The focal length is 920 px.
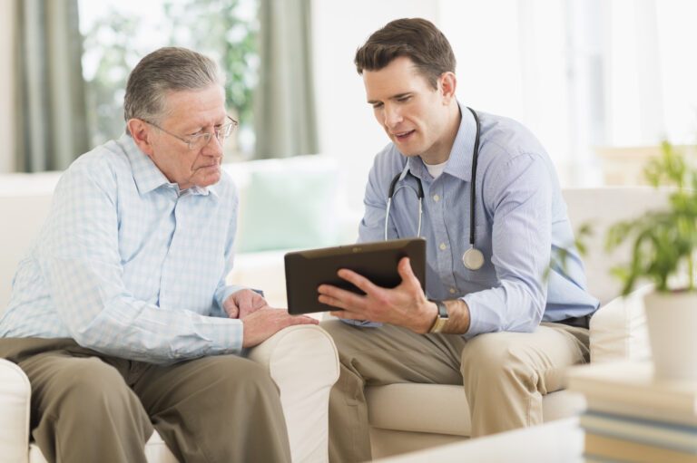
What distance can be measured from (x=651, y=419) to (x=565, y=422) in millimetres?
366

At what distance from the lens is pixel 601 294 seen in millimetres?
2650

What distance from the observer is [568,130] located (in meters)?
5.52

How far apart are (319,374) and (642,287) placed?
962 millimetres

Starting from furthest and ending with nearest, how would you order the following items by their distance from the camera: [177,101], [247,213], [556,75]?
[556,75] > [247,213] > [177,101]

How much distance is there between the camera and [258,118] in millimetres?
6047

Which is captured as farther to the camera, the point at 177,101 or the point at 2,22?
the point at 2,22

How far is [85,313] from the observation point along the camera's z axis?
1.95 metres

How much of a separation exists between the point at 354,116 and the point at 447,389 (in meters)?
4.22

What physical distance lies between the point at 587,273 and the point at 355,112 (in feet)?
12.5

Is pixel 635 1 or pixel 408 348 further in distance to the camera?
pixel 635 1

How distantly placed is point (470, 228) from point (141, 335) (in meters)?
0.88

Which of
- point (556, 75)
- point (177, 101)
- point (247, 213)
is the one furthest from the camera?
point (556, 75)

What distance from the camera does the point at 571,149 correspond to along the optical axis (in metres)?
5.48

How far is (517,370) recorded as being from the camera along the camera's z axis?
205 centimetres

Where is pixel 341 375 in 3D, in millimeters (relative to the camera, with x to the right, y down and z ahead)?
(-17, 366, 2324)

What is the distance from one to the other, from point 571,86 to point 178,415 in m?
4.13

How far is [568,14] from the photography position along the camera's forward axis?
550 centimetres

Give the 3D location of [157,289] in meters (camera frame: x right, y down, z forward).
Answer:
(-0.45, 0.14, 2.17)

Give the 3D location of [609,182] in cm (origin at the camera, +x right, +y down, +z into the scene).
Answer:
(126, -24, 442)

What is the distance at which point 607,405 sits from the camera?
1.27 meters

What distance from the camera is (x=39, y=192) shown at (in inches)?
114
